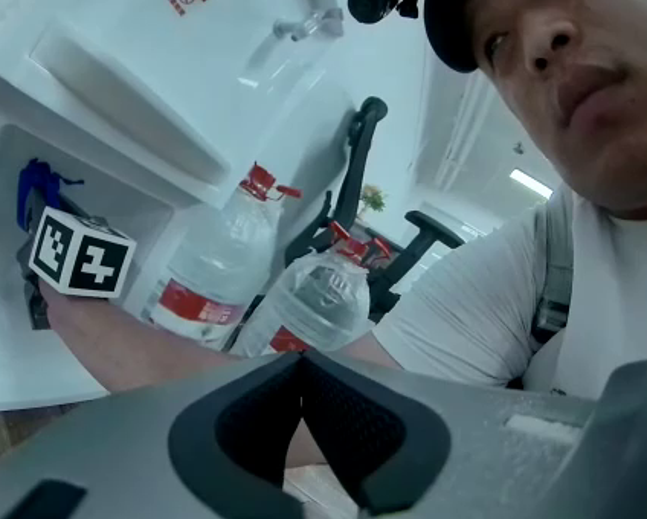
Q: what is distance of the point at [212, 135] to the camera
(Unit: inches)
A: 9
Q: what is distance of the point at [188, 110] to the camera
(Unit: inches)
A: 7
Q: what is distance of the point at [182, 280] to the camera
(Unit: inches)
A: 14
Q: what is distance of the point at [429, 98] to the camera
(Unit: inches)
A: 83
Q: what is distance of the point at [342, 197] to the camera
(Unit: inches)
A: 33
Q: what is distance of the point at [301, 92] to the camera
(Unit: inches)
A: 11
